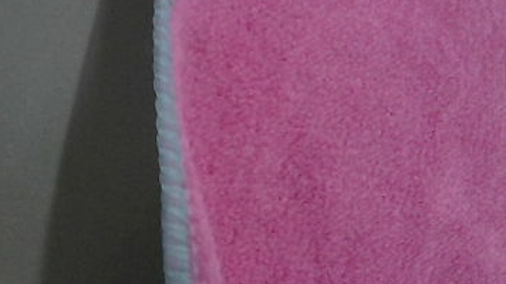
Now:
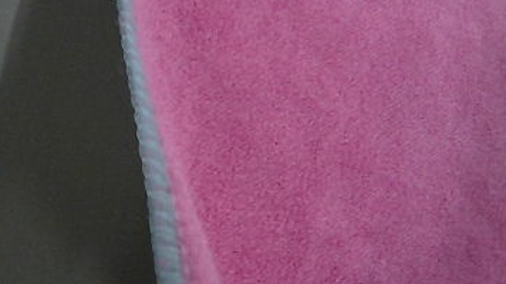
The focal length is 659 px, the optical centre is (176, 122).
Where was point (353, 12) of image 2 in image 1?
out of view
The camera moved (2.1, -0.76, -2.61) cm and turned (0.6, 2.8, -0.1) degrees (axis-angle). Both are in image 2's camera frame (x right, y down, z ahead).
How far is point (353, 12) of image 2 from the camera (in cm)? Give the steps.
Match in image 1: out of view, so can't triangulate
Depth ≈ 24.8 cm
